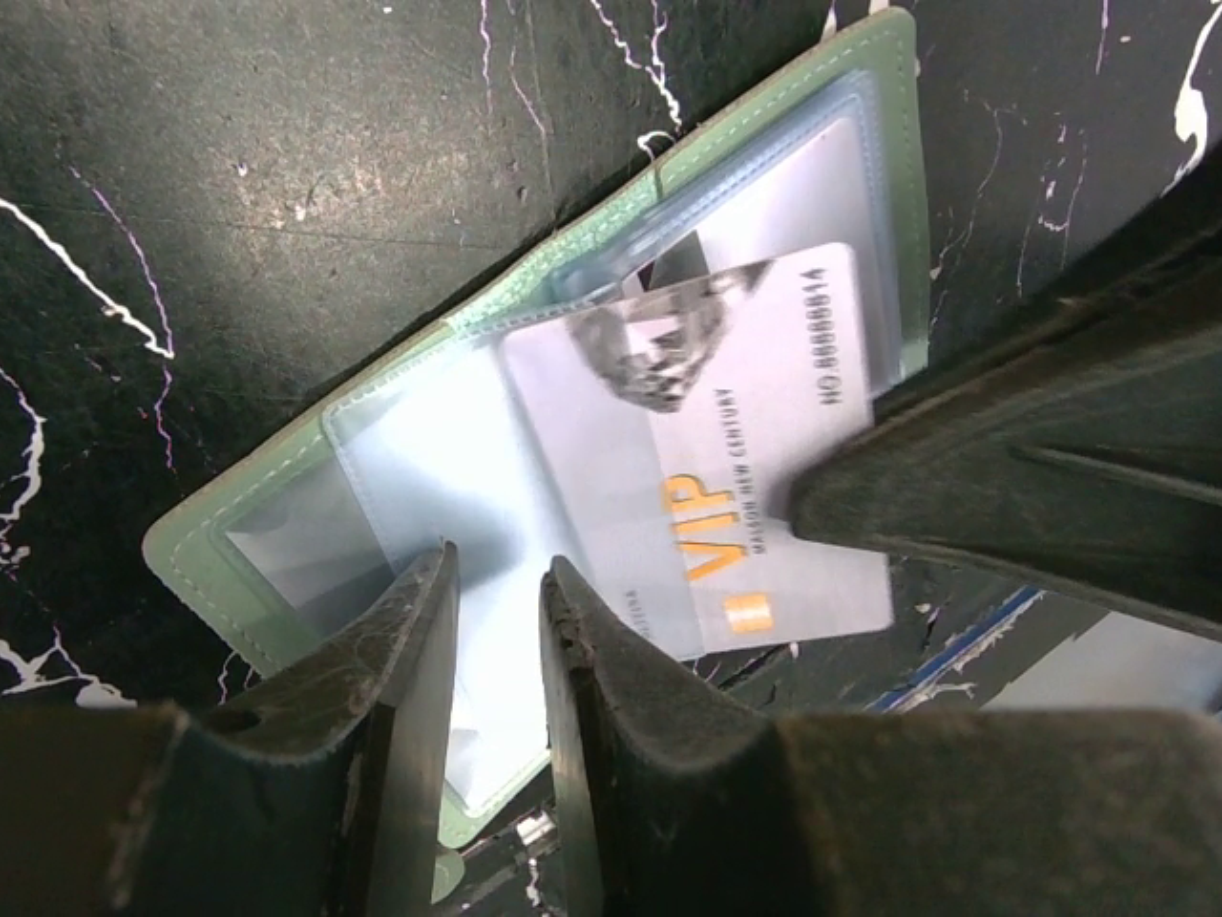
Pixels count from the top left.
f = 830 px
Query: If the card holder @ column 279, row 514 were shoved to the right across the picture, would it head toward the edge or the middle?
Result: the middle
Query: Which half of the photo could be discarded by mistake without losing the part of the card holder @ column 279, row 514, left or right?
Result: right
